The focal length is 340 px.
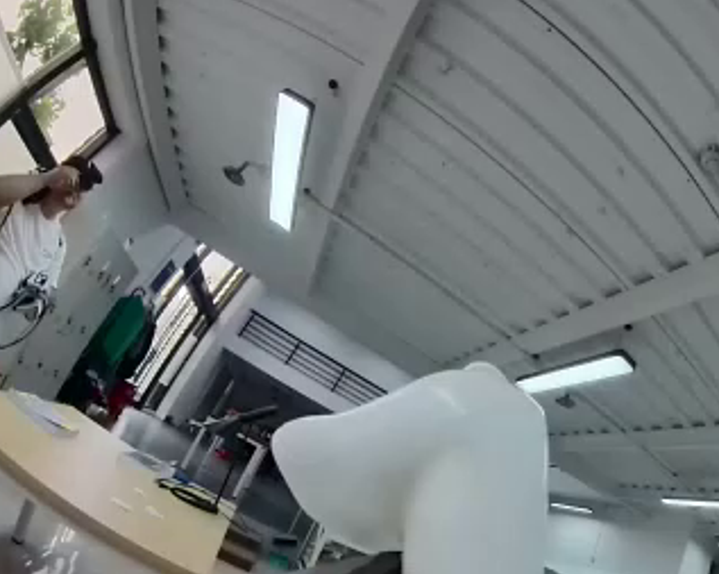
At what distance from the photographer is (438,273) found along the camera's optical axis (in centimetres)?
285.5

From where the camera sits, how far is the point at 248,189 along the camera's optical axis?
340.2cm

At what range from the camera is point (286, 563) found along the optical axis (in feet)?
9.055

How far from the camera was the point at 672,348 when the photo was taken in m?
1.819

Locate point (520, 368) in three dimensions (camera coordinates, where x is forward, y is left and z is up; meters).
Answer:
(3.178, -1.646, -0.791)

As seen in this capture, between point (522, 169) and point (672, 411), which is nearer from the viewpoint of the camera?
point (522, 169)

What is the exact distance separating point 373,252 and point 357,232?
28.6cm

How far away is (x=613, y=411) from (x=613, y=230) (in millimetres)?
2357

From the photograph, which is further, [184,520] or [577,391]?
[577,391]

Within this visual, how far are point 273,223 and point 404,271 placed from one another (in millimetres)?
1483

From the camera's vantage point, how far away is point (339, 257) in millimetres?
3495

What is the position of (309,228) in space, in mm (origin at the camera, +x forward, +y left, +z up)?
(3045, 421, 499)

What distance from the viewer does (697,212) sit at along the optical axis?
1.237m

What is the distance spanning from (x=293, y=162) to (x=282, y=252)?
1.975m

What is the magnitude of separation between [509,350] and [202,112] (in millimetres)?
3331

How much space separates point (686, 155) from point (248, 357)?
25.436ft

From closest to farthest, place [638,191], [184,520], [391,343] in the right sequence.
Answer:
[184,520]
[638,191]
[391,343]

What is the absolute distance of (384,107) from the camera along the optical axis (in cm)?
198.1

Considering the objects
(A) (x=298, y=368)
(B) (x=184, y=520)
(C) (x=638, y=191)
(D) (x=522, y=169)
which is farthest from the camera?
(A) (x=298, y=368)

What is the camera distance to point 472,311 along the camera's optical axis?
115.28 inches

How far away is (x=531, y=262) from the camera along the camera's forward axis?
7.129 ft

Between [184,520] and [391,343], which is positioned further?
[391,343]

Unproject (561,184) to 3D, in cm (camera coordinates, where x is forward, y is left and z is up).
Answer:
(167.7, -103.9, 61.0)
